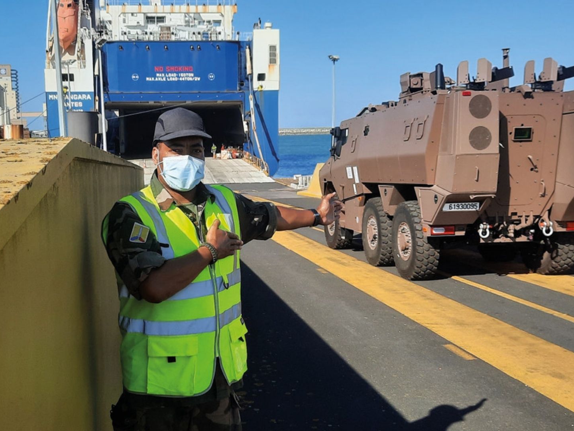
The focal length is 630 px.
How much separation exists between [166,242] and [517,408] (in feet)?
9.91

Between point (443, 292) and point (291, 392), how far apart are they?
3.80m

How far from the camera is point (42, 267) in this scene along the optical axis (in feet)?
6.52

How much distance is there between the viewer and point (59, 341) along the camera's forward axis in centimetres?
219

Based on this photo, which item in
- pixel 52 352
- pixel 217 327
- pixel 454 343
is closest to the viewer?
pixel 52 352

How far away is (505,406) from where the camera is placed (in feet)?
14.4

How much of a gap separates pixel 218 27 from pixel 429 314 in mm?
47083

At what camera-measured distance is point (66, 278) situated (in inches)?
93.7

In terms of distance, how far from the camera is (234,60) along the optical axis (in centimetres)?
4254

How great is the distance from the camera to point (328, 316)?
22.8ft

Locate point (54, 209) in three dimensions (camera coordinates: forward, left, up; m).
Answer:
(2.22, 0.82, 0.02)

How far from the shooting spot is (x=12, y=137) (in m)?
5.34

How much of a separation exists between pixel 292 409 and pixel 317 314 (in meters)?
2.61

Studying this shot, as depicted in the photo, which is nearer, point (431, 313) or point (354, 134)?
point (431, 313)

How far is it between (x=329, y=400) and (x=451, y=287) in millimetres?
4164

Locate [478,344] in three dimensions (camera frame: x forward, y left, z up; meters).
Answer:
(5.74, -1.74, -1.18)

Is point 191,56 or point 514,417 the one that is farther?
point 191,56

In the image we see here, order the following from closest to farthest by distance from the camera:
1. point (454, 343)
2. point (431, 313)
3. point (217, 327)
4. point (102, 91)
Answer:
point (217, 327)
point (454, 343)
point (431, 313)
point (102, 91)

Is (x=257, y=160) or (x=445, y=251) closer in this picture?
(x=445, y=251)

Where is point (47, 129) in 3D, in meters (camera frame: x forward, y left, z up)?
(32.18, 12.28, 4.42)

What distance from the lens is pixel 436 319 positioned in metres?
6.67

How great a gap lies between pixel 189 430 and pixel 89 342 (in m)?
0.66

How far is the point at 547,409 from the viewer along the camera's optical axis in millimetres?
4303
